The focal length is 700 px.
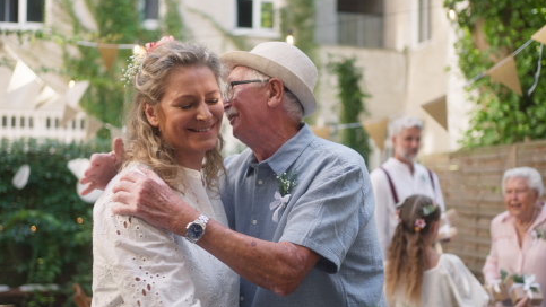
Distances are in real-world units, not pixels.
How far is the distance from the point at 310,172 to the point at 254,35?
13.7 m

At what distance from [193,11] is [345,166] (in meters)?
13.5

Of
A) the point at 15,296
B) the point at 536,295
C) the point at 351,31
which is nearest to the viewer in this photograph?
the point at 536,295

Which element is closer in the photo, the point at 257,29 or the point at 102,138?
the point at 102,138

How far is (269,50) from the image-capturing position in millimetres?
2510

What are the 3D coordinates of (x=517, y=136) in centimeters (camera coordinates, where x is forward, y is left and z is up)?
(727, -252, 18)

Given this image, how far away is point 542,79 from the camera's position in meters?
7.07

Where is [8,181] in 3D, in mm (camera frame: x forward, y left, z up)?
(9157, 3467, -363)

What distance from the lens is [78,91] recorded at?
23.9 ft

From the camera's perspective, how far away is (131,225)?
1.86 m

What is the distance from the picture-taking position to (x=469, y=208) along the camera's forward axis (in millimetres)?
7207

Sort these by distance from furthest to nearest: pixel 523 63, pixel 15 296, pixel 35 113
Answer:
pixel 35 113
pixel 15 296
pixel 523 63

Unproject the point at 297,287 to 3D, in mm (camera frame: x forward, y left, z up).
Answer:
(2214, -79, -424)

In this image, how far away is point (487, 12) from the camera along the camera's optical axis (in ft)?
24.6

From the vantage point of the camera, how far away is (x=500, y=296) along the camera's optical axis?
14.7 feet

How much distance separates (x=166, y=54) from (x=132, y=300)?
2.46ft

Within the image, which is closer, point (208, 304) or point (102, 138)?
point (208, 304)

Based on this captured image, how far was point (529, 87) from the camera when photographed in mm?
7179

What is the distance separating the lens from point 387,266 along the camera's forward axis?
4.61m

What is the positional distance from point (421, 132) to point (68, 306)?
5.21 metres

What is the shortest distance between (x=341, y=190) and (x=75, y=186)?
7623 millimetres

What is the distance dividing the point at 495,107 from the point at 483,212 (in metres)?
1.20

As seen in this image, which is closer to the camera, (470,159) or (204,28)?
(470,159)
